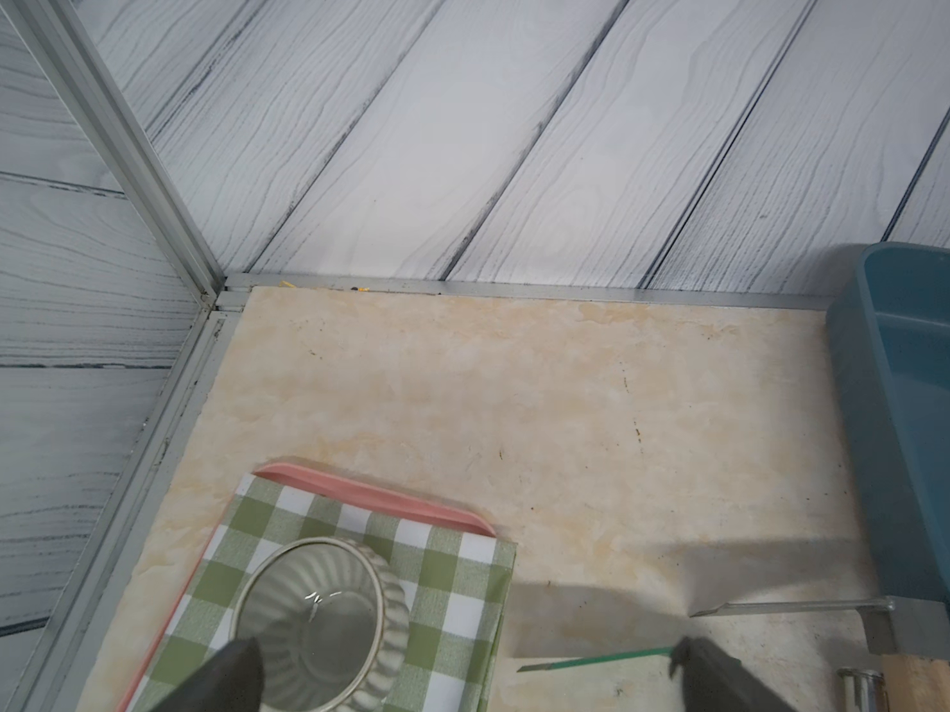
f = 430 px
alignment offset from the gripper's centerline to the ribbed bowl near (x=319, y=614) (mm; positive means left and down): [+95, +172]
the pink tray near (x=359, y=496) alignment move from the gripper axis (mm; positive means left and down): [+77, +131]
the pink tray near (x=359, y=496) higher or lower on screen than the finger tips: higher
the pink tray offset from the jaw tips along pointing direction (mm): 218
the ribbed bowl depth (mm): 303
